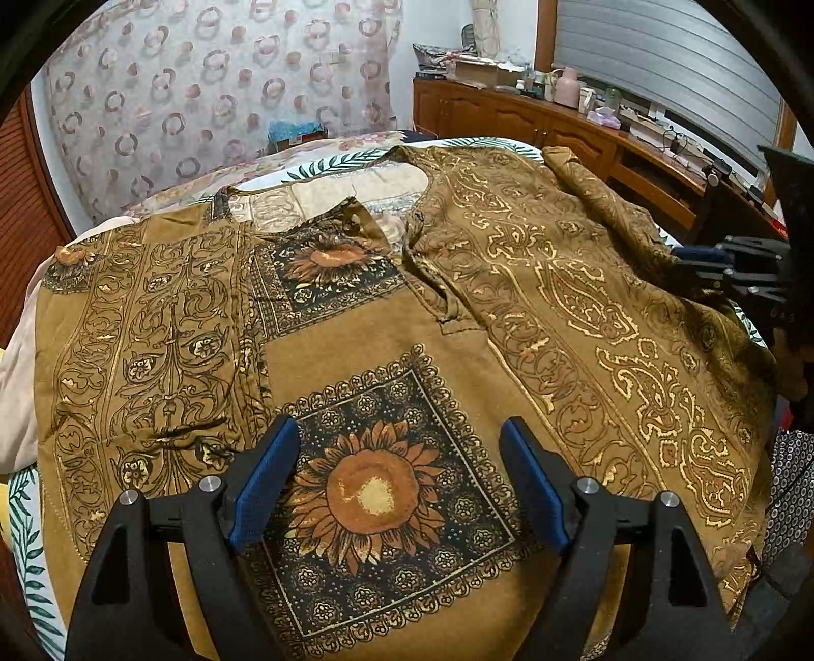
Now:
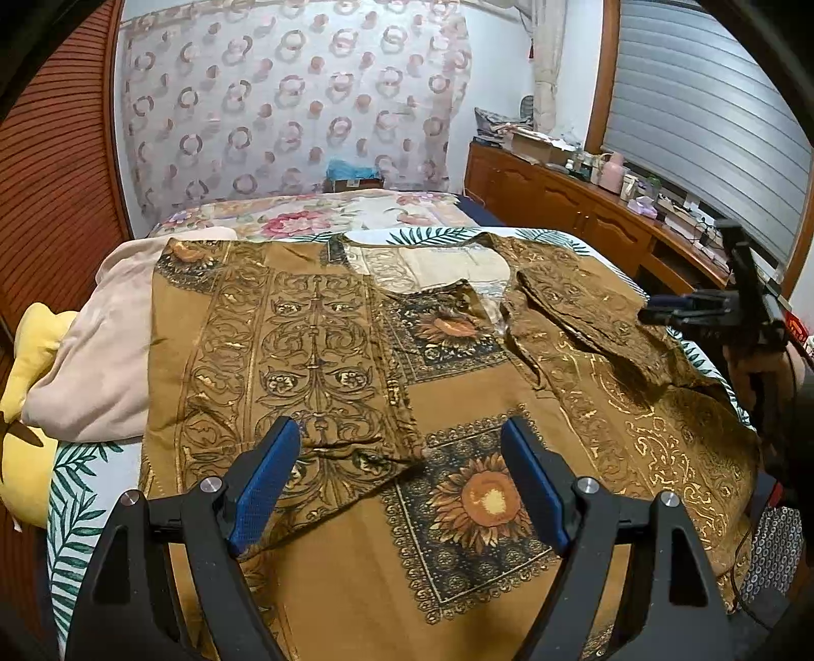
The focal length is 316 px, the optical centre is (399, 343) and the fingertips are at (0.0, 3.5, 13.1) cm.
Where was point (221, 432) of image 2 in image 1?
[83, 435]
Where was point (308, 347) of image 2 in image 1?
[167, 319]
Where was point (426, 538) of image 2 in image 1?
[280, 549]
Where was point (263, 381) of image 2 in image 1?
[125, 369]
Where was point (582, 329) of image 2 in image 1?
[521, 230]
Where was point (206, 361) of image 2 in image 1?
[71, 363]
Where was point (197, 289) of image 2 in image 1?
[75, 290]
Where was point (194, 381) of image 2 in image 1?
[60, 386]
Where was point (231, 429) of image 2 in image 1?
[91, 429]
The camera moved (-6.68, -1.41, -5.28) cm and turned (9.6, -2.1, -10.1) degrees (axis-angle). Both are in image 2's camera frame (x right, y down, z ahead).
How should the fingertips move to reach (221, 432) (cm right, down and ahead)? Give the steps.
Same point in image 1: (83, 435)
Lens distortion: too large to triangulate
Depth ≈ 14.2 cm
Right of the camera ≈ -9.4 cm
Down from the camera ≈ 4.7 cm
From the fingertips = (right, down, depth) − fingertips = (-9.4, 4.7, 14.2) − (0.0, 3.5, 13.1) = (-9.4, 1.2, 1.1) cm
Between the fingers? no
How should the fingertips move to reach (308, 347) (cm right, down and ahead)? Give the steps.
Same point in image 1: (167, 319)
Lens distortion: too large to triangulate
Depth ≈ 20.9 cm
Right of the camera ≈ -6.2 cm
Down from the camera ≈ 0.3 cm
From the fingertips = (right, down, depth) − fingertips = (-6.2, 0.3, 20.9) − (0.0, 3.5, 13.1) = (-6.2, -3.2, 7.8) cm
Between the fingers? no
